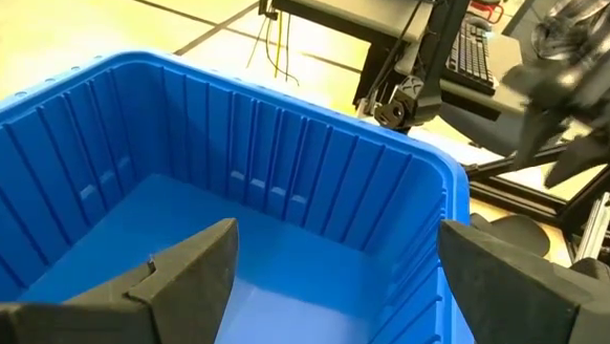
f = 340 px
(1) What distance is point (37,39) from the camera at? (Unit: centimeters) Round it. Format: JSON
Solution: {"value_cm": 230}
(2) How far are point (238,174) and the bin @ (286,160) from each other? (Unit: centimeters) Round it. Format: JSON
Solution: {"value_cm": 8}
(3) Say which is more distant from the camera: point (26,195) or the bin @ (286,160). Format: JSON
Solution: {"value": "bin @ (286,160)"}
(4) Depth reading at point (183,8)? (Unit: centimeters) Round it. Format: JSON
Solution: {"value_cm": 306}
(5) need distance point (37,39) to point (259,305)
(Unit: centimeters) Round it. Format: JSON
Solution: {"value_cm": 278}
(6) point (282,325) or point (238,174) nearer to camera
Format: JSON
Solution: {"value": "point (282,325)"}
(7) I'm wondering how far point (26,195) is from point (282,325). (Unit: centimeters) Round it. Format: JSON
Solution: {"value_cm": 30}
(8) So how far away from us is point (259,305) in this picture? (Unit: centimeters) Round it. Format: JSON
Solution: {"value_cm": 42}
